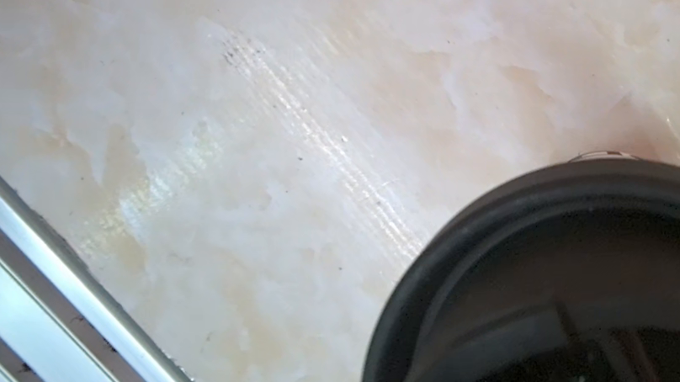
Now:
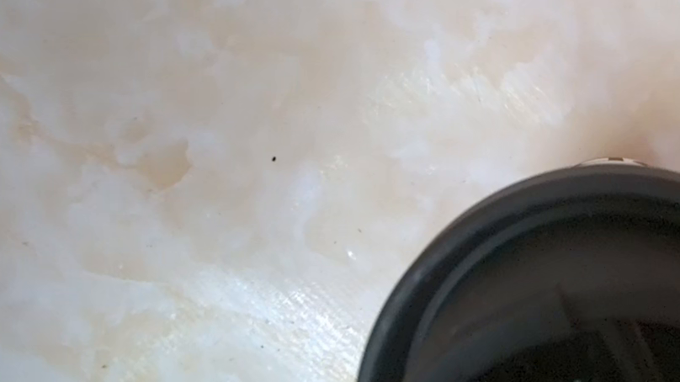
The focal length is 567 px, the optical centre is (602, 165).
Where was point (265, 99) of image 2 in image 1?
out of view
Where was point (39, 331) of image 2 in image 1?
out of view
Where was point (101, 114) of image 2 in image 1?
out of view
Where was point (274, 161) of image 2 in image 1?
out of view
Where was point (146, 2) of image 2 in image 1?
out of view
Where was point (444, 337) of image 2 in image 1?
on the gripper
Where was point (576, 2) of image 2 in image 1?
out of view
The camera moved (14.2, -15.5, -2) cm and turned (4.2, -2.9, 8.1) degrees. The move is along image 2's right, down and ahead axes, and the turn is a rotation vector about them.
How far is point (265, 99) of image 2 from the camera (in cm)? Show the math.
Same point in image 1: out of view, so can't triangulate
Depth ≈ 21.2 cm
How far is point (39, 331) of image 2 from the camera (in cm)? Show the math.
Same point in image 1: out of view, so can't triangulate
Depth ≈ 21.9 cm
